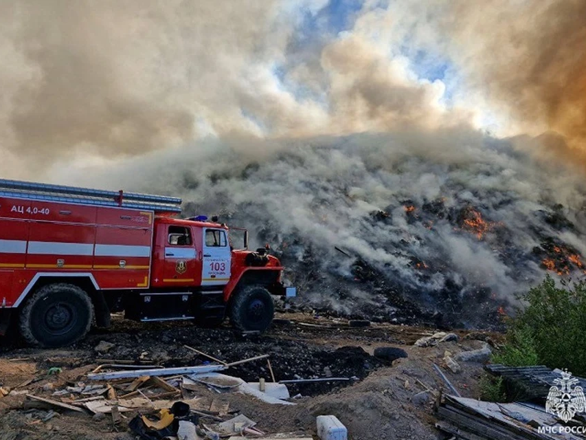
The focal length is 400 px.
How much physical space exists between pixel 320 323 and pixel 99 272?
24.6 feet

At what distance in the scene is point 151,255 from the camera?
32.6 feet

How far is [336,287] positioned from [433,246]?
7482mm

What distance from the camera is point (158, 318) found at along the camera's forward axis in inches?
393

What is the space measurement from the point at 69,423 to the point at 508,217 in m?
26.9

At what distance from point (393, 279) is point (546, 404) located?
12.2m

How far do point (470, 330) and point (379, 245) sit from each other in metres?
6.40

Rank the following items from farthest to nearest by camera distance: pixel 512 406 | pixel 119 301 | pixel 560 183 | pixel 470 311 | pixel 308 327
pixel 560 183, pixel 470 311, pixel 308 327, pixel 119 301, pixel 512 406

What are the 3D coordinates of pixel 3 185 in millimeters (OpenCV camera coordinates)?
(-5857, -701, 8073)

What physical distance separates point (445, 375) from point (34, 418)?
6989 mm

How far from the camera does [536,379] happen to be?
6.53 meters

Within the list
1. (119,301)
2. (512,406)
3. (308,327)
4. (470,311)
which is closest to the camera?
(512,406)

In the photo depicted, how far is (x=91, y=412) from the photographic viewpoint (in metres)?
4.63

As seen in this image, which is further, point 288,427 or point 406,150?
point 406,150

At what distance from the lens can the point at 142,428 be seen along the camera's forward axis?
405 cm

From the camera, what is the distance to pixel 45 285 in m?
8.43

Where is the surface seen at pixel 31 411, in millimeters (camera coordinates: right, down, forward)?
(-2976, 2180, 4559)

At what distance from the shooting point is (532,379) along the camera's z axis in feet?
21.5

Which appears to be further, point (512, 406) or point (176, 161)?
point (176, 161)

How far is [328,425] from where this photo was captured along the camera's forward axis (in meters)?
4.33

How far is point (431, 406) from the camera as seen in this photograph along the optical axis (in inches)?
235

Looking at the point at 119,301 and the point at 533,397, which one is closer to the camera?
the point at 533,397

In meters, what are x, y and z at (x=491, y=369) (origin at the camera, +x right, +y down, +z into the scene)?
(3.48, 2.62, 7.12)
